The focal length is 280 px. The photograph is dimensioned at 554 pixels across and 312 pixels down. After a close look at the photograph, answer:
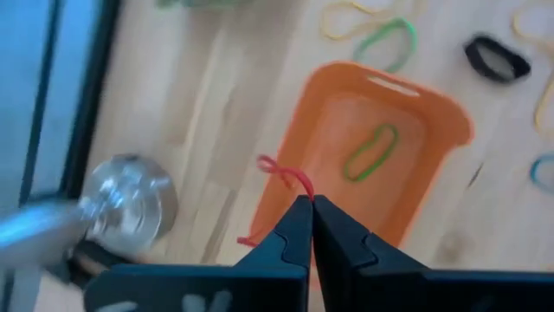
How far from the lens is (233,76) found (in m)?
0.345

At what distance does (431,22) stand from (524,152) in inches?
6.34

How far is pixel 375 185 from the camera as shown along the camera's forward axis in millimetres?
313

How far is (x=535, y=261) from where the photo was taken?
0.283 meters

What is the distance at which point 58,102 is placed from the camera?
424 millimetres

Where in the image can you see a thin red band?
(299, 174)

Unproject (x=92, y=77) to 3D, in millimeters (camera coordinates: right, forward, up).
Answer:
(-263, 389, 114)

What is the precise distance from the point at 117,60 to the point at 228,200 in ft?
0.814

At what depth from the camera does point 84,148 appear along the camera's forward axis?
408 millimetres

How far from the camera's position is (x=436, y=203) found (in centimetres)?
30.1

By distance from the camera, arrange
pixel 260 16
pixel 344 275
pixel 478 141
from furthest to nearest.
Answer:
pixel 260 16 > pixel 478 141 > pixel 344 275

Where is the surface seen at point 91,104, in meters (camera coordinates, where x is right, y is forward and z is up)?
(-0.268, 0.396, 0.078)

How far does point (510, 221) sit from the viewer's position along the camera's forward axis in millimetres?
285

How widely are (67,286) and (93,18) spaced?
1.345 feet

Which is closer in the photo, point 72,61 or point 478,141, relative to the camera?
point 478,141

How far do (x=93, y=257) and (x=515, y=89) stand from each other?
0.555 metres

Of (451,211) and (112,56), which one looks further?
(112,56)

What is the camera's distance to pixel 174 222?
0.384m
